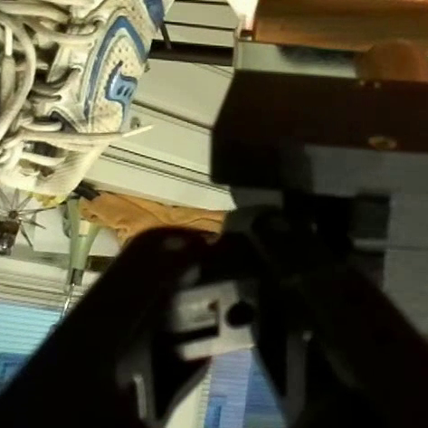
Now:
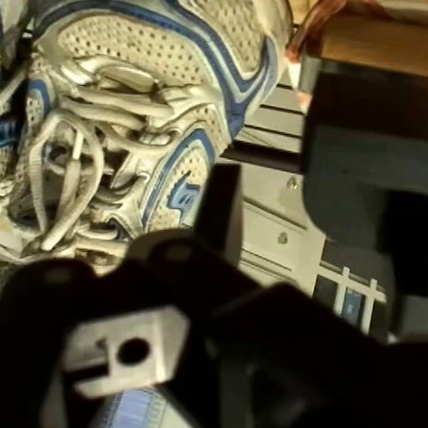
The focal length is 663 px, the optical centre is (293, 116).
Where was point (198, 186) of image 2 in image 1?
[135, 79]
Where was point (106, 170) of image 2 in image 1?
[40, 65]
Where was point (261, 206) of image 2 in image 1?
hidden
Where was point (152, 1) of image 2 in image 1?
out of view
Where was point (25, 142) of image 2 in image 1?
out of view
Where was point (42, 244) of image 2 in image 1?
out of view
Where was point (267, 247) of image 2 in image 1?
hidden
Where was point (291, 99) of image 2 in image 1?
out of view
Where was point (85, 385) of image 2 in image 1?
on the gripper
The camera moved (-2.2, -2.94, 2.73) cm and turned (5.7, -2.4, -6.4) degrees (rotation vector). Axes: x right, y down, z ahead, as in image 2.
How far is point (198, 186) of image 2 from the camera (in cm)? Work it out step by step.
Same point in image 1: (135, 79)
Lens distortion: small
Corrected for the turn = (135, 79) rotated by (-5.7, 2.4, 6.4) degrees = (166, 129)
Disparity in y = 129 - 186 = -57 px
Pixels from centre = 129 - 116 = 13 px
Depth = (focal length * move down - pixels from centre * move ahead) / disparity = (663 * (-2.94) - 13 * 2.73) / (-57) = (-1949.22 - 35.49) / (-57) = -1984.71 / (-57) = 34.8 cm
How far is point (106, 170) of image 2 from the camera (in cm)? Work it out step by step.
Same point in image 1: (40, 65)
Lens distortion: small
Corrected for the turn = (40, 65) rotated by (-5.7, 2.4, 6.4) degrees = (76, 105)
Disparity in y = 105 - 170 = -65 px
Pixels from centre = 105 - 116 = -11 px
Depth = (focal length * move down - pixels from centre * move ahead) / disparity = (663 * (-2.94) - (-11) * 2.73) / (-65) = (-1949.22 - (-30.03)) / (-65) = -1919.19 / (-65) = 29.5 cm
